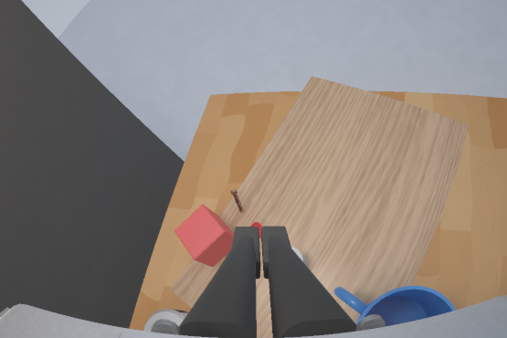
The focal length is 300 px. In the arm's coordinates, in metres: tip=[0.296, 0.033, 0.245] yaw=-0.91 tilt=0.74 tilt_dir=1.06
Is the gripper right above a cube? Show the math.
Cube: at (205, 236)
Spot straight below the gripper: (326, 285)
Error right in the picture: about -0.137 m
Error up in the picture: about 0.063 m
Picture right, in the arm's axes = (cos(yaw), sin(yaw)) = (cos(-0.91), sin(-0.91)) = (0.614, -0.790)
Picture up, in the arm's axes = (-sin(yaw), cos(yaw)) = (0.790, 0.614)
Move = error right * picture right + error up * picture up = -0.137 * (0.614, -0.790) + 0.063 * (0.790, 0.614) = (-0.034, 0.147) m
Target = tip + move = (0.296, 0.033) + (-0.034, 0.147) = (0.262, 0.180) m
Length of the move = sqrt((-0.034)^2 + 0.147^2) = 0.151 m
Lined up (within 0.02 m)? 0.151 >= 0.02, so no
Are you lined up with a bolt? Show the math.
Bolt: at (237, 199)
Spot straight below the gripper: (326, 285)
Error right in the picture: about -0.116 m
Error up in the picture: about 0.128 m
Picture right, in the arm's axes = (cos(yaw), sin(yaw)) = (cos(-0.91), sin(-0.91)) = (0.614, -0.790)
Picture up, in the arm's axes = (-sin(yaw), cos(yaw)) = (0.790, 0.614)
Move = error right * picture right + error up * picture up = -0.116 * (0.614, -0.790) + 0.128 * (0.790, 0.614) = (0.030, 0.170) m
Target = tip + move = (0.296, 0.033) + (0.030, 0.170) = (0.326, 0.203) m
Length of the move = sqrt(0.030^2 + 0.170^2) = 0.173 m
Lined up (within 0.02 m)? 0.173 >= 0.02, so no
